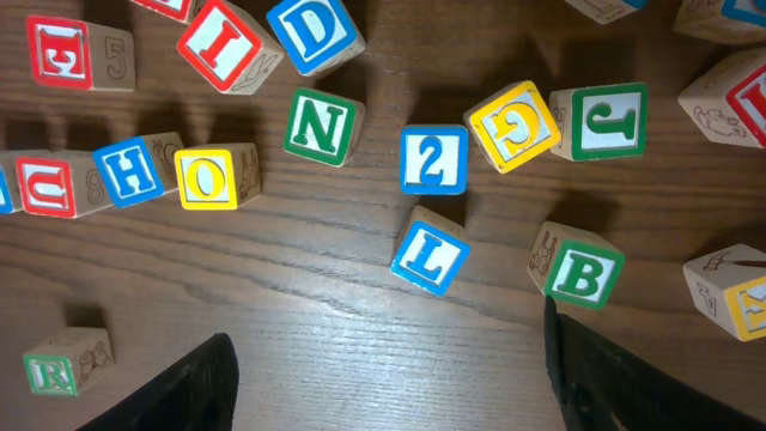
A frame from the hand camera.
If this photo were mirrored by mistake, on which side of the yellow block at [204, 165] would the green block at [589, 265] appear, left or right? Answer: left
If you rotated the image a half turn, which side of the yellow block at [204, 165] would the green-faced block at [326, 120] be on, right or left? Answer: left
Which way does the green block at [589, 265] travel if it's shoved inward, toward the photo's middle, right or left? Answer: left
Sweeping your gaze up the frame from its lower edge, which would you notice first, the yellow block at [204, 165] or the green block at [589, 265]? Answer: the green block
